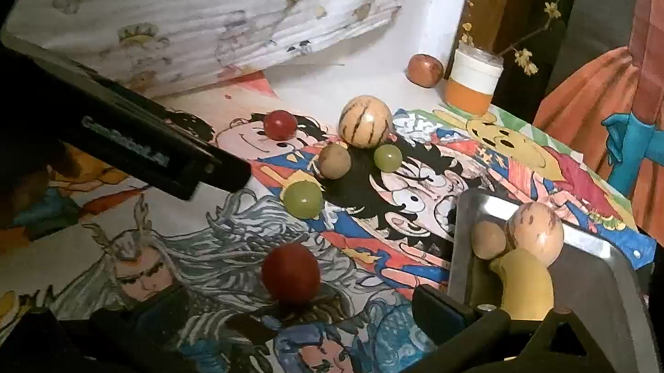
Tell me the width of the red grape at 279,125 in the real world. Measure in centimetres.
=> Probably around 3.1 cm.
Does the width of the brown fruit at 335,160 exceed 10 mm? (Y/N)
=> Y
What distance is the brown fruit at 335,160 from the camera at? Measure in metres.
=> 0.270 m.
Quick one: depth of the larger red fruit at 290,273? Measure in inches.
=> The larger red fruit at 290,273 sits about 6.6 in away.
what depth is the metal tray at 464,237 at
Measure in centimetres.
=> Estimated at 23.3 cm.
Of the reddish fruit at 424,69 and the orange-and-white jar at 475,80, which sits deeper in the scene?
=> The reddish fruit is more distant.
